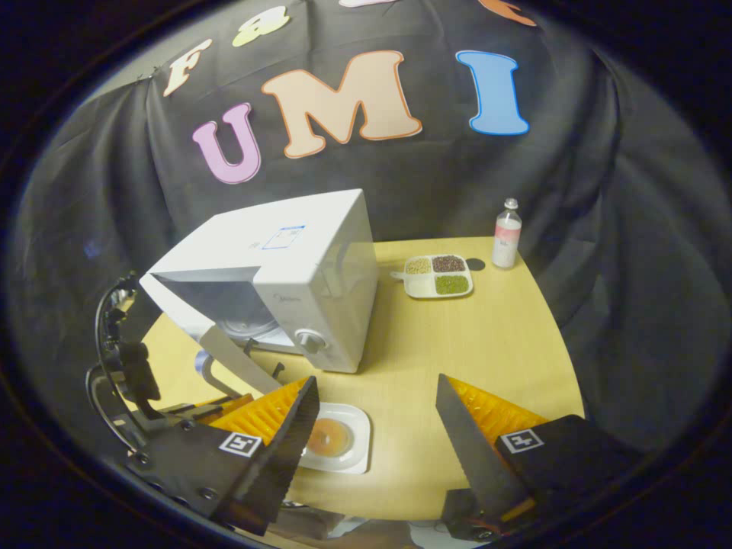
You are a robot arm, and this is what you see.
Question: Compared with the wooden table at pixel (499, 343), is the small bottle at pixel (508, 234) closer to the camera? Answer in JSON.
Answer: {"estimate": false}

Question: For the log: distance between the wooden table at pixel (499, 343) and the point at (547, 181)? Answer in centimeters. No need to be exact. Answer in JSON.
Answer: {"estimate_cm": 51}

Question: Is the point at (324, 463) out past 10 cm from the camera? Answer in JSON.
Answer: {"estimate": true}

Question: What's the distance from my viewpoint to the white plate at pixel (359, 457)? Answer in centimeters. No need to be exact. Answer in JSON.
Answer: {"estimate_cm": 26}

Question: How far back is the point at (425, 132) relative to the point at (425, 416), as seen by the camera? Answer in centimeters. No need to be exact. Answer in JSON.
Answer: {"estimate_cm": 18}

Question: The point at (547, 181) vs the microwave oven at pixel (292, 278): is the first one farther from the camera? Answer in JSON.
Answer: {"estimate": true}

